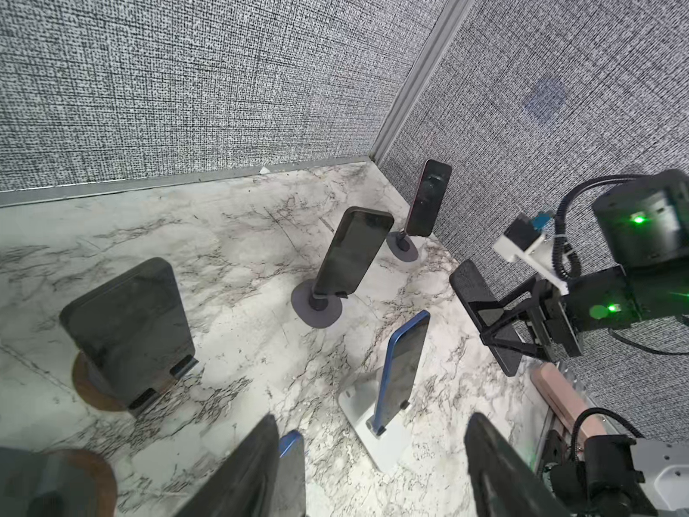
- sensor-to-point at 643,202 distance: 22 cm
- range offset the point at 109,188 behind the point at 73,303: 26 cm
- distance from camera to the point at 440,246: 73 cm
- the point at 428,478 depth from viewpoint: 38 cm
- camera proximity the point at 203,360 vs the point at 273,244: the point at 203,360
